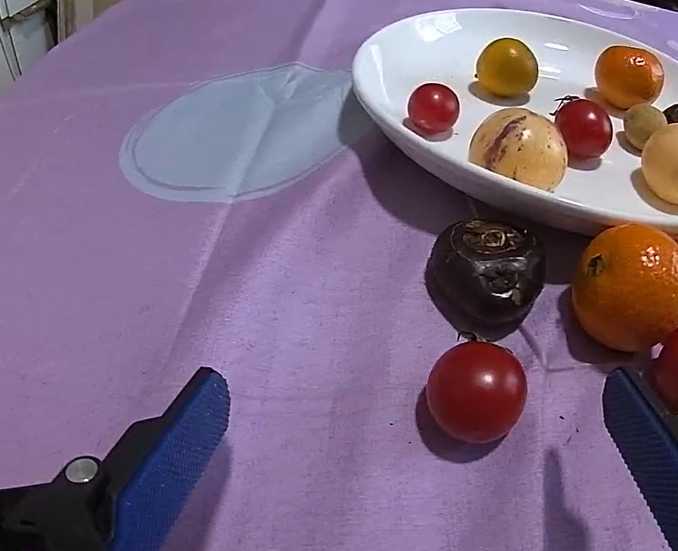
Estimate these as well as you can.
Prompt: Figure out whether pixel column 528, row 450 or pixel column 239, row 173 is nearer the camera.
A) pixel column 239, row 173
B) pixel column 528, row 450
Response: B) pixel column 528, row 450

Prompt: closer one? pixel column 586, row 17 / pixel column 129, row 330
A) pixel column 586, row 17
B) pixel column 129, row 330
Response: B) pixel column 129, row 330

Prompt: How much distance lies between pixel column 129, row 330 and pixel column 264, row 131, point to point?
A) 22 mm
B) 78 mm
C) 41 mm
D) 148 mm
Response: D) 148 mm

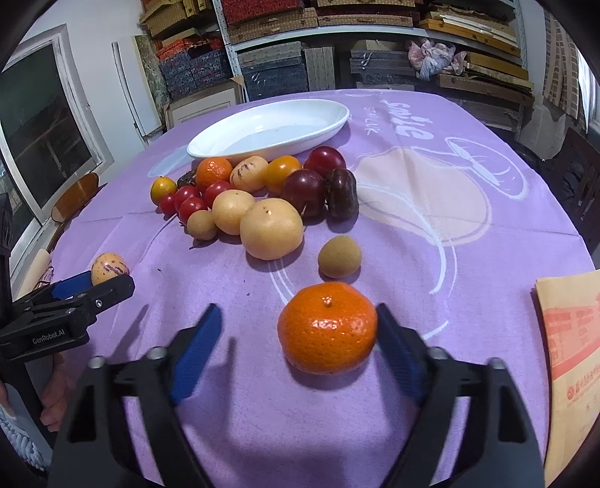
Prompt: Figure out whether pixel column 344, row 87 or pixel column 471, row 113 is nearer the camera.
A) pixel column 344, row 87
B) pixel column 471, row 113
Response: B) pixel column 471, row 113

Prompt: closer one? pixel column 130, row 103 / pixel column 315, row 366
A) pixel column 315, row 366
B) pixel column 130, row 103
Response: A) pixel column 315, row 366

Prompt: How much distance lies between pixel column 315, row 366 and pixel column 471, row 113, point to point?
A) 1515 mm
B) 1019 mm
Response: A) 1515 mm

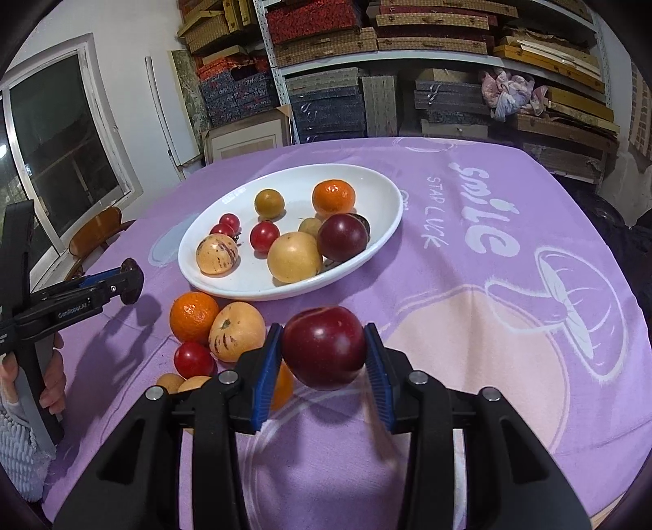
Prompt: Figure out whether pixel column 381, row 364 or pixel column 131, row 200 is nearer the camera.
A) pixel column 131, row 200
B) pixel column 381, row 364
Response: B) pixel column 381, row 364

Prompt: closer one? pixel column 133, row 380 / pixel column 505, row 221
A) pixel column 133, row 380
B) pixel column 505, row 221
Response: A) pixel column 133, row 380

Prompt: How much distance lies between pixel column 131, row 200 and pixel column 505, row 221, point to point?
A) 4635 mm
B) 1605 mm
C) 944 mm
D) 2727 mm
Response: B) 1605 mm

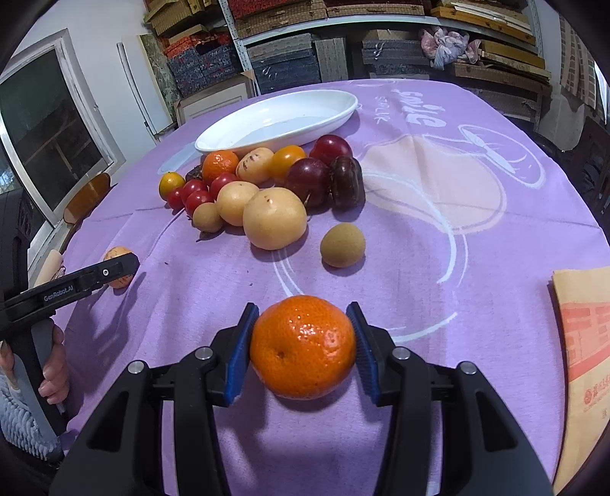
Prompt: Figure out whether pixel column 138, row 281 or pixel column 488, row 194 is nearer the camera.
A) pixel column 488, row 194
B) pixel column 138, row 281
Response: A) pixel column 488, row 194

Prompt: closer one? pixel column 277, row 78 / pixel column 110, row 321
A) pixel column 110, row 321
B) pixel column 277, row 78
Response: A) pixel column 110, row 321

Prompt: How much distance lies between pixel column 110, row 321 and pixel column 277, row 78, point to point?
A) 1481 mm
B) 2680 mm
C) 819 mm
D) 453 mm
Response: A) 1481 mm

